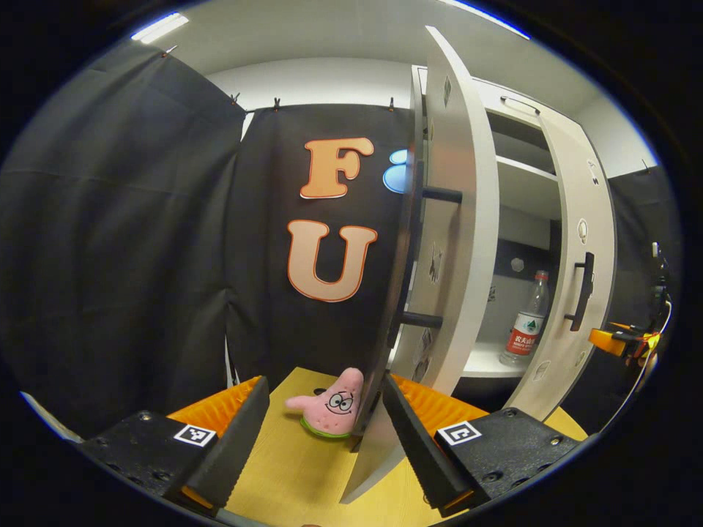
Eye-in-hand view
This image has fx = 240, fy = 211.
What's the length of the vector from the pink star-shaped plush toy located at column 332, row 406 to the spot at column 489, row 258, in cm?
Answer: 53.7
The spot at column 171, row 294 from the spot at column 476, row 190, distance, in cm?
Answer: 81.4
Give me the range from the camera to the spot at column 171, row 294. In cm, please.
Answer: 58.5
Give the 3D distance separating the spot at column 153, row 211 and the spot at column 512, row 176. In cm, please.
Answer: 97.3
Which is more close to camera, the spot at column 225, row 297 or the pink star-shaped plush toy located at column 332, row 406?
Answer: pink star-shaped plush toy located at column 332, row 406
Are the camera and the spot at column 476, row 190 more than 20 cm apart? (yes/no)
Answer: No
